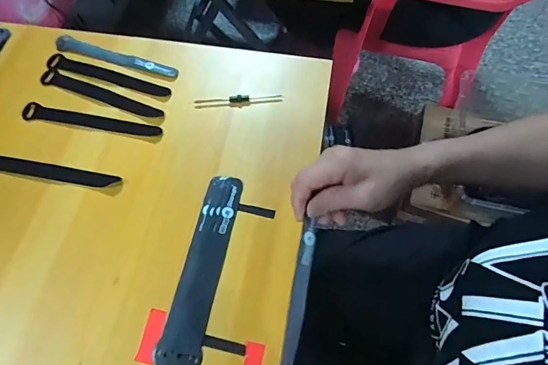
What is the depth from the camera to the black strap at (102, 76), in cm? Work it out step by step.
Edges: (47, 59), (170, 93)
Real span parallel to the image plane ≈ 18.0 cm
Apparent span = √((170 - 47)² + (93 - 59)²) = 128 px
Focal length ≈ 390 px
Distance = focal length · real span / apparent span = 390 · 18.0 / 128 = 54.8 cm
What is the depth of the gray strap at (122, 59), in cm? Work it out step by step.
Edges: (55, 41), (178, 72)
Real span parallel to the image plane ≈ 18.4 cm
Apparent span = √((178 - 55)² + (72 - 41)²) = 127 px
Distance = focal length · real span / apparent span = 390 · 18.4 / 127 = 56.5 cm
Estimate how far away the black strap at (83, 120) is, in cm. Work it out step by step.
Edges: (22, 110), (162, 131)
Real span parallel to the image plane ≈ 18.6 cm
Apparent span = √((162 - 22)² + (131 - 110)²) = 142 px
Distance = focal length · real span / apparent span = 390 · 18.6 / 142 = 51.1 cm
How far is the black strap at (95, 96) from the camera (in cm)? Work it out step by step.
Edges: (42, 76), (163, 115)
Real span parallel to the image plane ≈ 17.4 cm
Apparent span = √((163 - 42)² + (115 - 76)²) = 127 px
Distance = focal length · real span / apparent span = 390 · 17.4 / 127 = 53.4 cm
